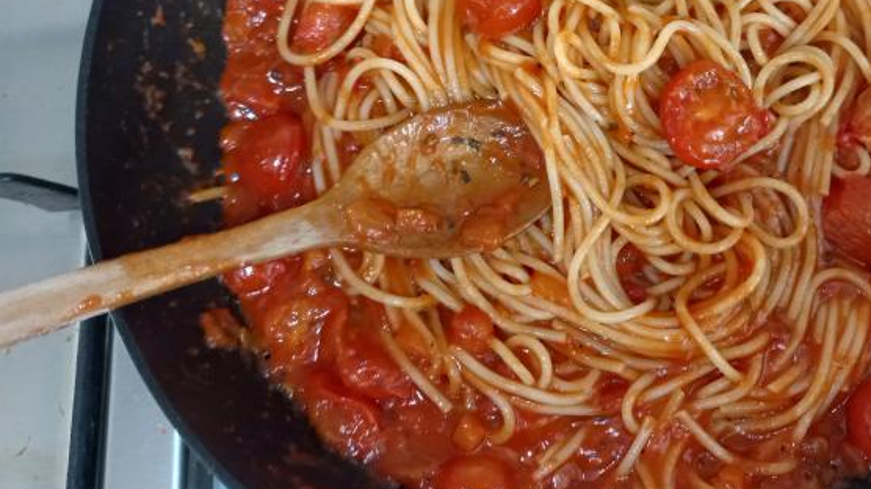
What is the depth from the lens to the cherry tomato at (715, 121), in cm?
26.9
